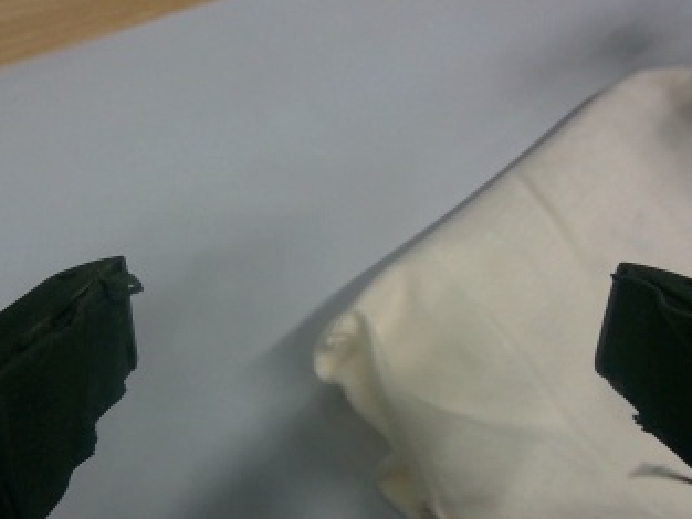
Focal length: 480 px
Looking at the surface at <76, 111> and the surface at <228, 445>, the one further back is the surface at <76, 111>.
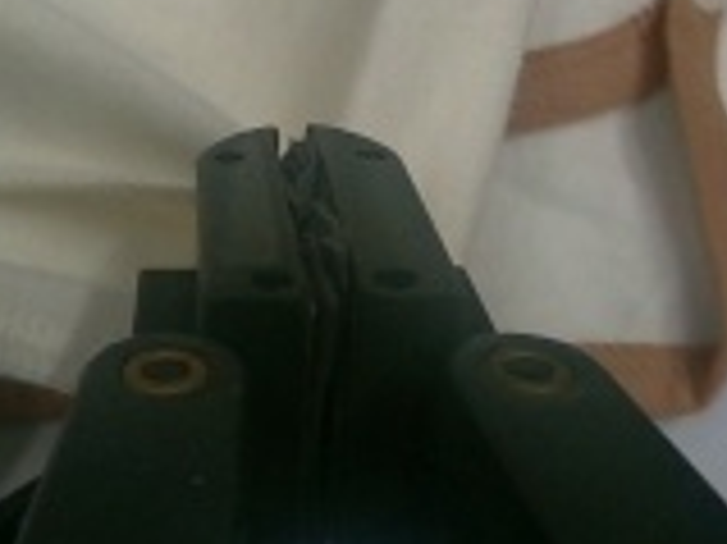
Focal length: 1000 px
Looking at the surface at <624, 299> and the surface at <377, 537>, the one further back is the surface at <624, 299>.
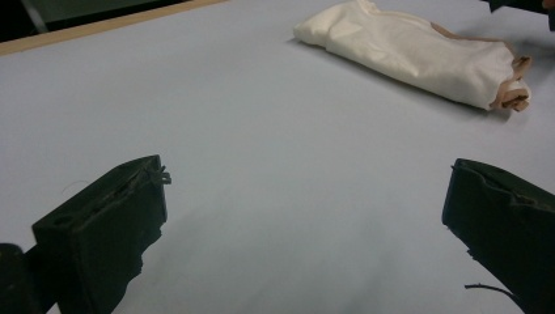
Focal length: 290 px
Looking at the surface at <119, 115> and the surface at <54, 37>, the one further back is the surface at <54, 37>.
